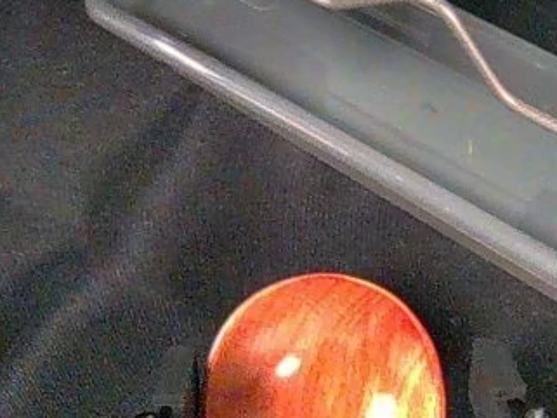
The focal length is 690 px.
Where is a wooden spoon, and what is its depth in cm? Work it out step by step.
Location: (327, 382)
Opposite edges: (205, 404), (442, 383)
Span in the image = sqrt((442 - 205)^2 + (404 - 383)^2) = 238 px
Physical span ≈ 5.9 cm
Depth = focal length * physical span / span in the image = 690 * 5.9 / 238 = 17.1 cm
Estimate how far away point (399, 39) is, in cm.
23.2
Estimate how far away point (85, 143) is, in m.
0.220
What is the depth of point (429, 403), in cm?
16.5
